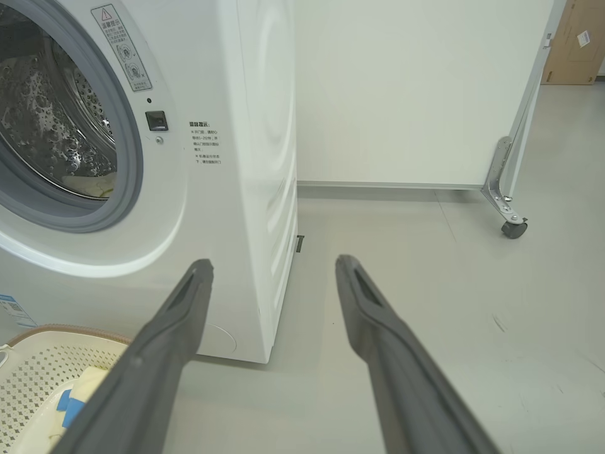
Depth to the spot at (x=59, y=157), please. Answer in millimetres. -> 510
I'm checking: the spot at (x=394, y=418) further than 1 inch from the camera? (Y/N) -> Y
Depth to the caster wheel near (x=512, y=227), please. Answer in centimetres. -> 87.0
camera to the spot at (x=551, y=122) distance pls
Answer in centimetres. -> 165.3
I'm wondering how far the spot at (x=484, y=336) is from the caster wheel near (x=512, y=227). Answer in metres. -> 0.373
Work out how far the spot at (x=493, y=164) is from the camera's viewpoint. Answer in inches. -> 37.5
